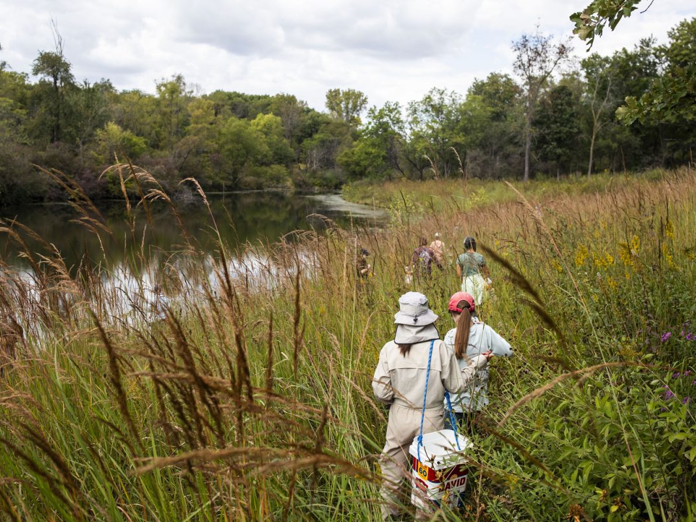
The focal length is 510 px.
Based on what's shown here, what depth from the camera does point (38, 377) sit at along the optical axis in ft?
7.52

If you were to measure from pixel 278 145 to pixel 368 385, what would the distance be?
79148mm

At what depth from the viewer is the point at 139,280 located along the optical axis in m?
2.68

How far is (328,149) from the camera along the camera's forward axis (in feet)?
252

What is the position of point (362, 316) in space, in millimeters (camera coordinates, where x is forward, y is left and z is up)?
(3338, -96, -368)

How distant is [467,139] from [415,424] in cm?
4098

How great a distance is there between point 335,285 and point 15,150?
34.6 metres

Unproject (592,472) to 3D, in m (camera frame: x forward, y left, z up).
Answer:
(1.71, -0.84, -0.73)

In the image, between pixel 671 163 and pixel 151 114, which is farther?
pixel 151 114

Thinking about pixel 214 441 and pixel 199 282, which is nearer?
pixel 214 441

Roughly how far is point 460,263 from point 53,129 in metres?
44.8

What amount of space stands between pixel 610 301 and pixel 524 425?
1.05 m

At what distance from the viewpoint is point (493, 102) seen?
2012 inches

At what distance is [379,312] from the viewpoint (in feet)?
11.9

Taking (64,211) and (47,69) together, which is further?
(47,69)

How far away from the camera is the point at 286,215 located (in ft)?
102

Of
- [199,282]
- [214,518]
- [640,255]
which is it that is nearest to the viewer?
[214,518]

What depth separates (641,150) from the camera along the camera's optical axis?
110ft

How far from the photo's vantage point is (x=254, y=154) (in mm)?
71058

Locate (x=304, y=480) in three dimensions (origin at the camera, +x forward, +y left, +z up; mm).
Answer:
(2147, 181, -929)

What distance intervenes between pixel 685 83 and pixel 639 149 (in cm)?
3683

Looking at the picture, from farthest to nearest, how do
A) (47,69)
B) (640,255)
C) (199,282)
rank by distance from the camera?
(47,69) > (199,282) > (640,255)

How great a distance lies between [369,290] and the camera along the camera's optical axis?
14.3 ft
